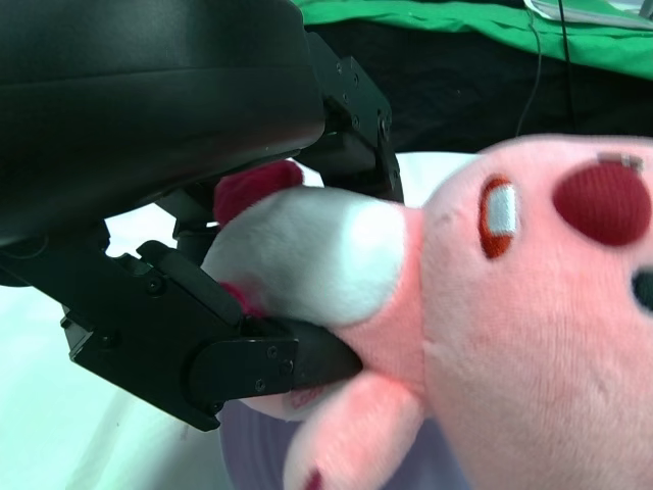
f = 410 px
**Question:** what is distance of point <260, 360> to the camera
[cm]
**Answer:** Maybe 9.2 centimeters.

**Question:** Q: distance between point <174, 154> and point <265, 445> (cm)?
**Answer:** Just about 16.9 centimeters.

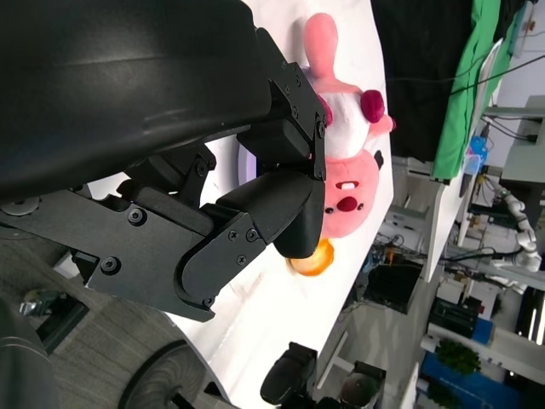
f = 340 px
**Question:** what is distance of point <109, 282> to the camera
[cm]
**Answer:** Maybe 7.8 centimeters.

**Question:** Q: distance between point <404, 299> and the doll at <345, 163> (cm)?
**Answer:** Just about 258.9 centimeters.

